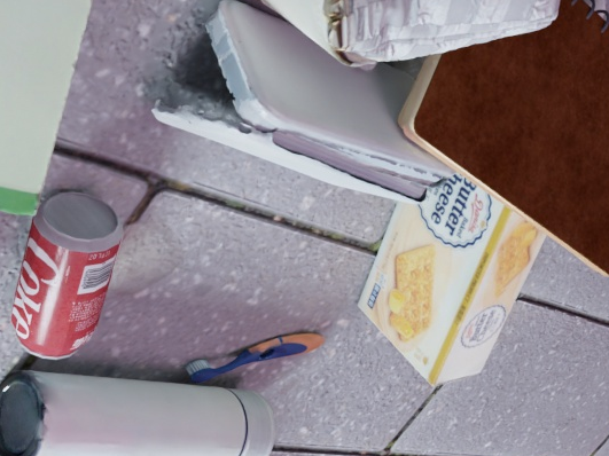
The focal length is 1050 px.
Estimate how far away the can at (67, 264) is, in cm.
64.2
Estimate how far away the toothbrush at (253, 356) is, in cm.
84.7
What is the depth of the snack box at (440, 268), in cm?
82.7
